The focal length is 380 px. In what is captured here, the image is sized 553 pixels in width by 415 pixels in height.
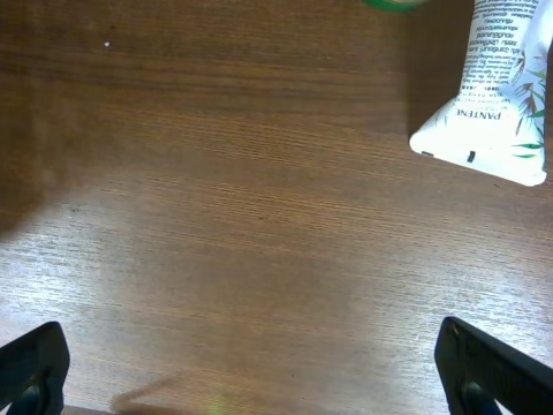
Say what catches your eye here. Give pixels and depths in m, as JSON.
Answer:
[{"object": "tube", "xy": [494, 104], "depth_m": 0.201}]

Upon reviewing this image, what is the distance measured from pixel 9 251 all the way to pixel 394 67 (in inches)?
13.00

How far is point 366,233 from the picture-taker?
28.0cm

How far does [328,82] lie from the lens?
249 millimetres

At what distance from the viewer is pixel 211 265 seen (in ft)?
0.97

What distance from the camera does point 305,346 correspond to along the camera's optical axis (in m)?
0.31

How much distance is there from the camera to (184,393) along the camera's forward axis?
1.103 feet

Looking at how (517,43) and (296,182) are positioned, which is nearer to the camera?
(517,43)

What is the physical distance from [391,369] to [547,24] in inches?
10.32

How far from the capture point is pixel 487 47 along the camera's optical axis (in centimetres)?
19.3

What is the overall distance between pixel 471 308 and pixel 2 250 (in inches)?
15.08

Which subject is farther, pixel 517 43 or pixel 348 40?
pixel 348 40

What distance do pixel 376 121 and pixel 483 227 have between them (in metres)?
0.11

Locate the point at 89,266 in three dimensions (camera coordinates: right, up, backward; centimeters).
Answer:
(-15.5, -4.9, -30.0)

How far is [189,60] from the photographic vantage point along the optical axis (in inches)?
9.73

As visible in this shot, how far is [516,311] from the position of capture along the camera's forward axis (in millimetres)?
295

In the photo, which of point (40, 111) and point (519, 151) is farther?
point (40, 111)

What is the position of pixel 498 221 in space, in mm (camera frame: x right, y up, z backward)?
(157, -10, -273)
